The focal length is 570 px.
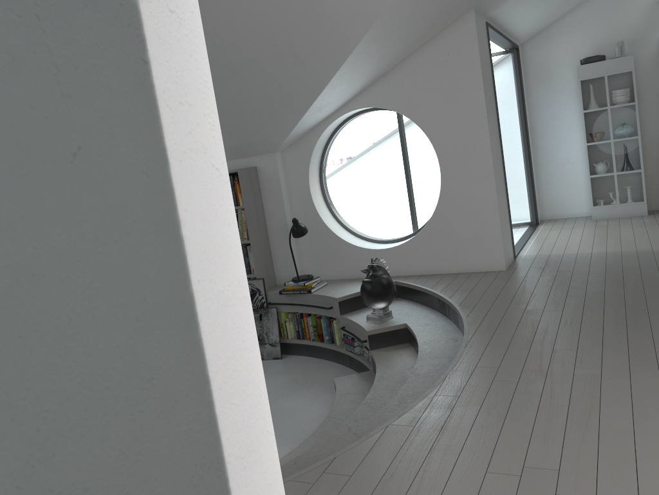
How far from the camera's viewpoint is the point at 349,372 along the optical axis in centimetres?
538

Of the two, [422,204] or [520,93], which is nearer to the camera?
[520,93]

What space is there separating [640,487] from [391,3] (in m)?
3.33

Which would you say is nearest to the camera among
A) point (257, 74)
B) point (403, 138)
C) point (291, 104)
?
point (257, 74)

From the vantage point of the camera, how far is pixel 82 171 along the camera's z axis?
799 mm

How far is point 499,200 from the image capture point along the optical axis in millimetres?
5499

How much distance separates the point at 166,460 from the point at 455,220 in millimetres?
4962

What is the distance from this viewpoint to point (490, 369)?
3200mm

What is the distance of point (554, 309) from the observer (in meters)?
4.09

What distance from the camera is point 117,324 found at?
0.83 meters

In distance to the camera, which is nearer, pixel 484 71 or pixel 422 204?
pixel 484 71

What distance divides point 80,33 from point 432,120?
4.97 metres

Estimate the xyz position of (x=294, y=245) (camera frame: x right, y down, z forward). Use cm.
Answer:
(-39, 17, 639)

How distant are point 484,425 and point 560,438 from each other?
33 centimetres

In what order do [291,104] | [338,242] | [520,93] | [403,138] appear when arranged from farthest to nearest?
[403,138], [520,93], [338,242], [291,104]

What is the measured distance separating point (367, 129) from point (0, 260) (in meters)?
37.5

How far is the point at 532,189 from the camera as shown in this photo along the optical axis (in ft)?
25.5

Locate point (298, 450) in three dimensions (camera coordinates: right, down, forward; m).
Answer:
(-0.20, 1.43, 3.70)

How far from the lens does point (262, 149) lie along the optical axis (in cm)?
619

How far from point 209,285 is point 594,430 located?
6.74 ft

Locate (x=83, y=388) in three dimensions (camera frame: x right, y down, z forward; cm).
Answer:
(-33, 21, 77)

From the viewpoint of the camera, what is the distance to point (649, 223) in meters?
6.64

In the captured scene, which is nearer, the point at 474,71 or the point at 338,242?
the point at 474,71
